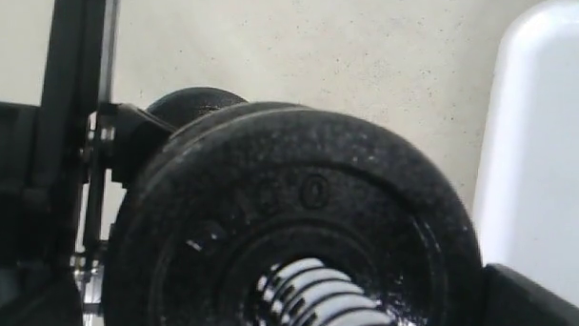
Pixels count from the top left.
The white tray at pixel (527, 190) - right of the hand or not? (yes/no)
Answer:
yes
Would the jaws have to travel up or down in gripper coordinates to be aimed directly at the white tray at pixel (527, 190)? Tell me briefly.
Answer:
Go down.
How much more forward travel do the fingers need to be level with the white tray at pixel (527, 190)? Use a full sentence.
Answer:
For the fingertips to be even with the white tray at pixel (527, 190), the arm must advance 0.142 m.
